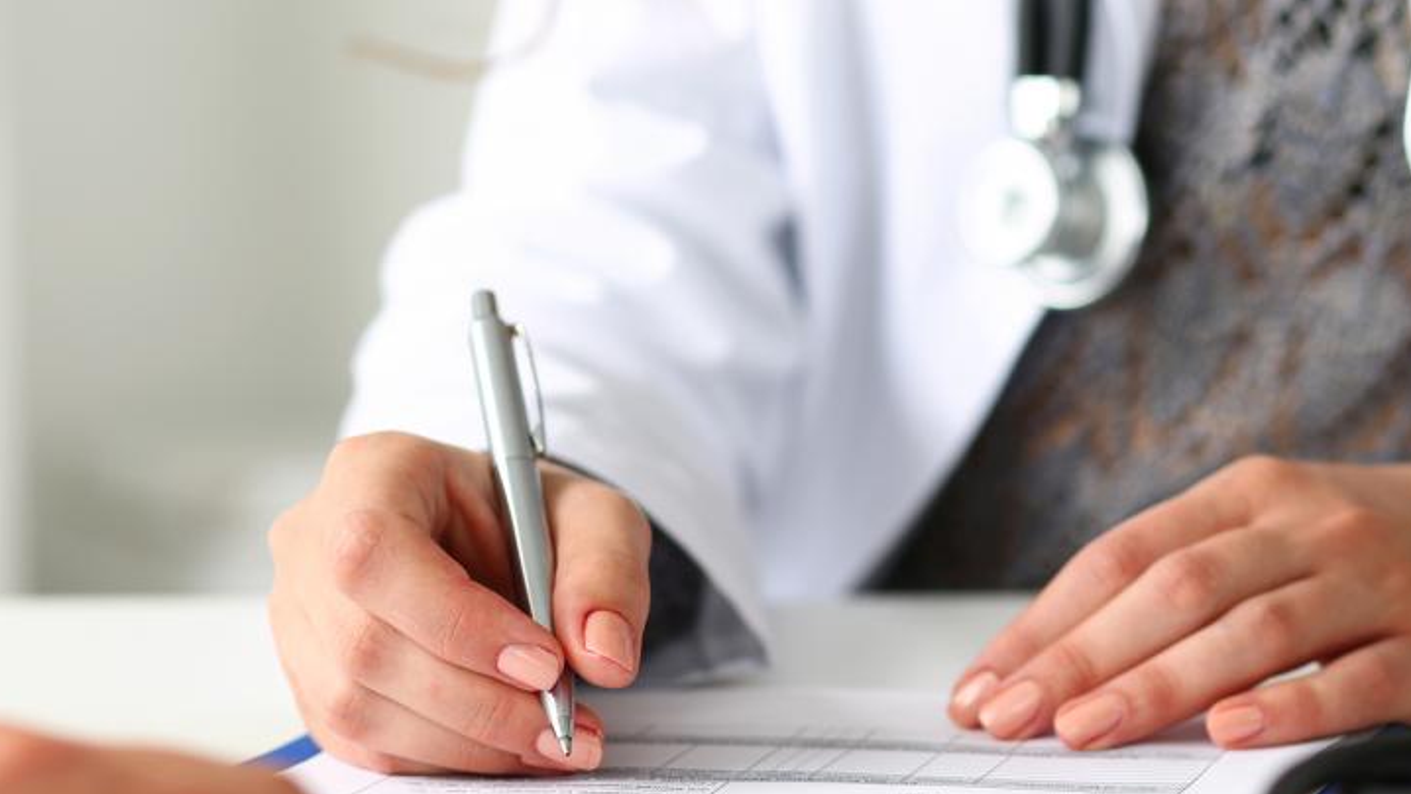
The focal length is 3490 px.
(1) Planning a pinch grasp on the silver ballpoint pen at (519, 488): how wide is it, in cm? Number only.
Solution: 1.0
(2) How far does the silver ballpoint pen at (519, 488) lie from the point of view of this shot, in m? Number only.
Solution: 0.911
